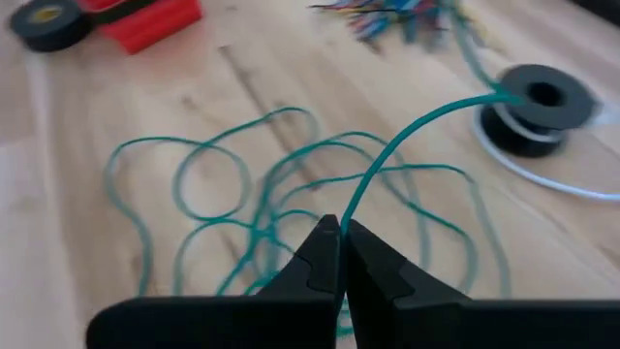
How wide does the small black spool at column 526, row 127 measure?
That'd be about 0.073 m.
How far back from the lens is the small black spool at column 526, row 127?
Looks like 0.223 m.
